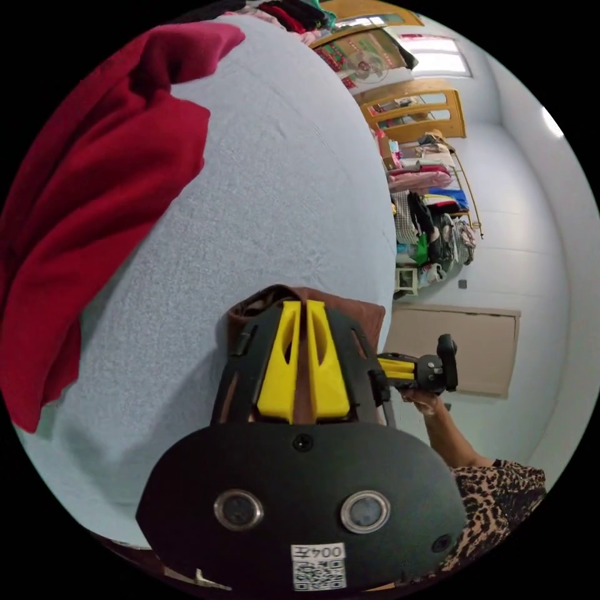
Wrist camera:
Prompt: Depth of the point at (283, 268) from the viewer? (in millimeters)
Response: 269 mm.

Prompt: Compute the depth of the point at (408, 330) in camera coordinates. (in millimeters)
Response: 2769 mm.

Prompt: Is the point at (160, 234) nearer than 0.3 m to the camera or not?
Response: Yes.

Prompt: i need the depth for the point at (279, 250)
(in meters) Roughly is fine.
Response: 0.26 m.

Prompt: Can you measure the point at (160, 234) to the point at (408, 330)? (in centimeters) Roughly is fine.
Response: 335 cm.

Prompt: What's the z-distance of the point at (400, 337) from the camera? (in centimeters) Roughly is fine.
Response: 283 cm.

